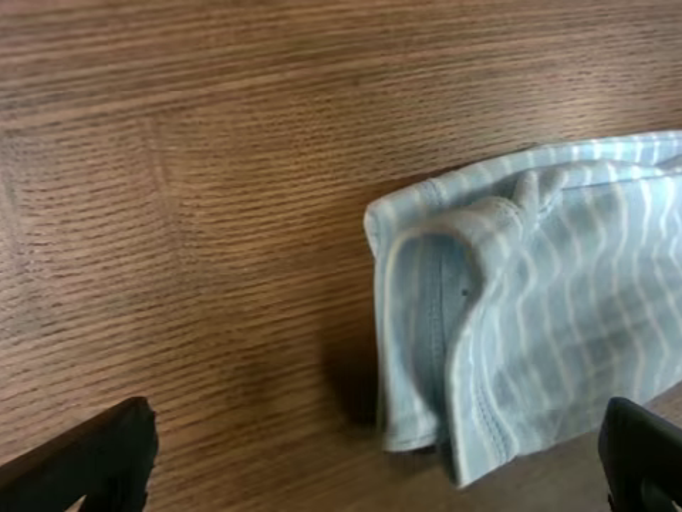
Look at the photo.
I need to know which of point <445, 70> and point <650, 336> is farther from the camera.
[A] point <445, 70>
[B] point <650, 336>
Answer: [B] point <650, 336>
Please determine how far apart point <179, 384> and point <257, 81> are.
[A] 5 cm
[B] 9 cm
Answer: [B] 9 cm
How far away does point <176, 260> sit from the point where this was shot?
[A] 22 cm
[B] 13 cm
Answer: [B] 13 cm
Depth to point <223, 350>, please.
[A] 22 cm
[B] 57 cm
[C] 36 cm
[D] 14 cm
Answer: [D] 14 cm
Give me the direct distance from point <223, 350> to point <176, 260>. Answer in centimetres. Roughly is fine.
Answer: 3 cm
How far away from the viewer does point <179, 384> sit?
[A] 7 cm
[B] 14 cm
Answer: [B] 14 cm
